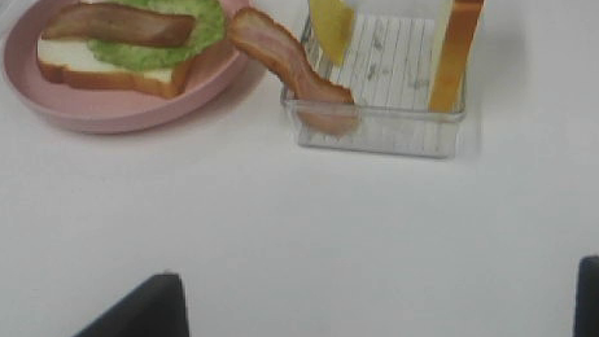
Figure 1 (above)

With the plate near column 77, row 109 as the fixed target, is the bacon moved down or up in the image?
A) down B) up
A)
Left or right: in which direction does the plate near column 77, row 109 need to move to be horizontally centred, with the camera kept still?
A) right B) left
A)
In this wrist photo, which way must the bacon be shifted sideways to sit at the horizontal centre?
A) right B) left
A)
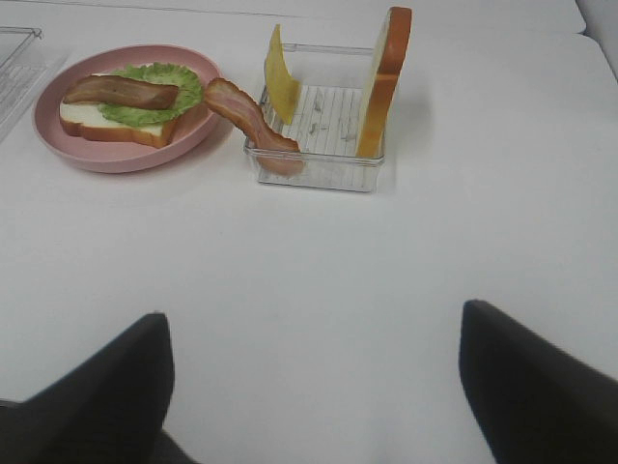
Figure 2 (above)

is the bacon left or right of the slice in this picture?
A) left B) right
A)
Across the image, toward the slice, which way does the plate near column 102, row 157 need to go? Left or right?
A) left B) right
B)
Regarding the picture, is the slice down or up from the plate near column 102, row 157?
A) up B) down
A)
